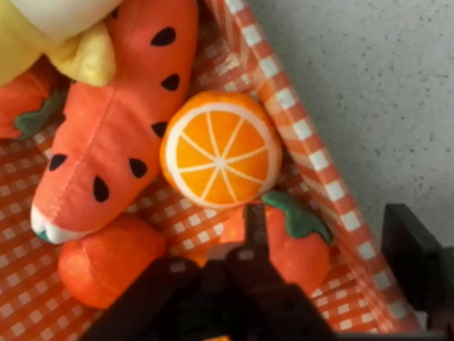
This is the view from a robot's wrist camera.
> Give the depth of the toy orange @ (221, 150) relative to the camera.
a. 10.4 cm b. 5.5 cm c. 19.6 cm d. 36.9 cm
c
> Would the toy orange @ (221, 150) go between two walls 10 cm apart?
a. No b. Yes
b
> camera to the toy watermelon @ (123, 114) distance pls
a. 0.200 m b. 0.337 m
a
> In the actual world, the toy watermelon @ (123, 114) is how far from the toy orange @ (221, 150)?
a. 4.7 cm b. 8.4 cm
a
